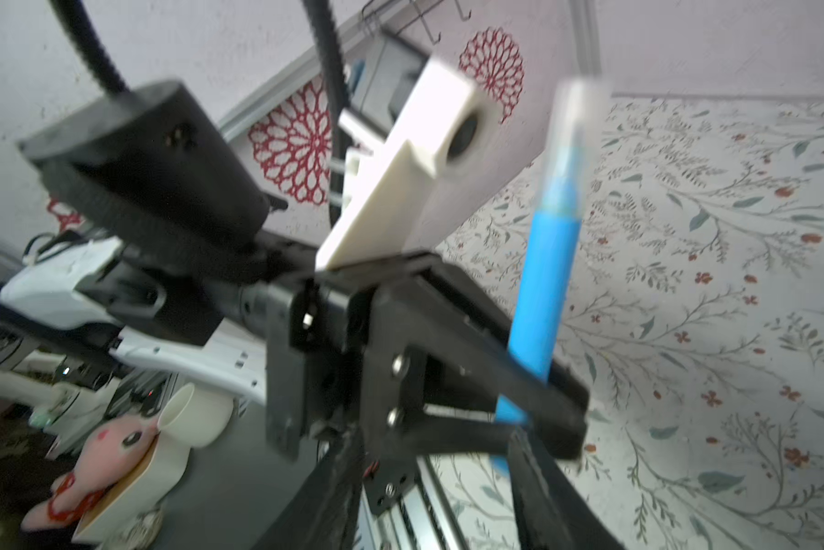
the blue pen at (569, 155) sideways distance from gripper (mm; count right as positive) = 39
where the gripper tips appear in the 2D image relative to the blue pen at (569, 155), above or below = below
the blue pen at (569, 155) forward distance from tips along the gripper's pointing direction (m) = 0.030
